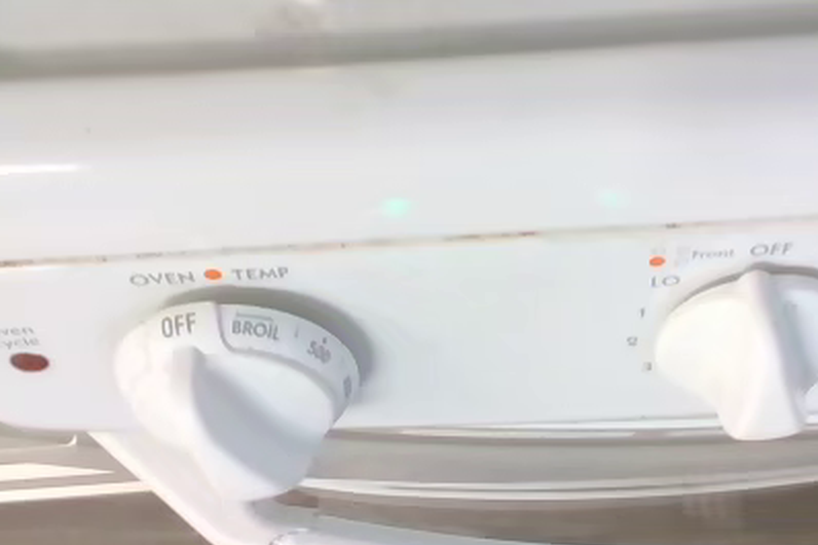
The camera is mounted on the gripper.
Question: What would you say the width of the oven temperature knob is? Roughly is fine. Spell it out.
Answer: fifty-four millimetres

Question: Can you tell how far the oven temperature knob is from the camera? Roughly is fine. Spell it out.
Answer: two hundred ninety-four millimetres

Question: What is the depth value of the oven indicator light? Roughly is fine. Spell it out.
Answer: three hundred nineteen millimetres

